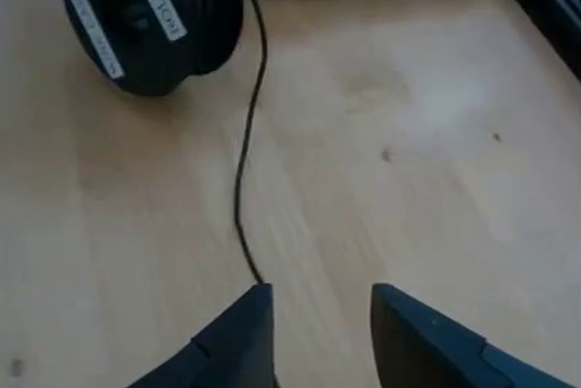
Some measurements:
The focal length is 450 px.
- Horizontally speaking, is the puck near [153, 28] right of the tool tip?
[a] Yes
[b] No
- b
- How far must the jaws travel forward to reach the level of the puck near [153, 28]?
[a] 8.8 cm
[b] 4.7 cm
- a
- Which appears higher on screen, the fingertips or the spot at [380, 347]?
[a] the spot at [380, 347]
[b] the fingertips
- b
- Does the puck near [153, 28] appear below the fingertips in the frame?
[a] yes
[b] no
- b
